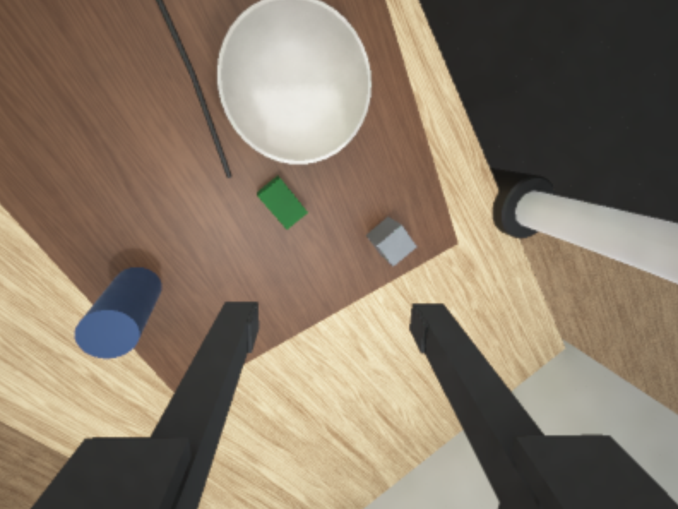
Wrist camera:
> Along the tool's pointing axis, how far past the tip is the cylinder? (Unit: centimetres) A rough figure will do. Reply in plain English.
The cylinder is 11 cm ahead.
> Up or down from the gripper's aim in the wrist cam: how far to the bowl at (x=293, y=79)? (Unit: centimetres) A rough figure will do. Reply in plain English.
Around 14 cm up, I think.
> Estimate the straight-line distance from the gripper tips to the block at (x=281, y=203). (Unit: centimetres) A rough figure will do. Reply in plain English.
About 21 cm straight-line.
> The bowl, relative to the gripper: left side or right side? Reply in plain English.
Going by the photo, left.
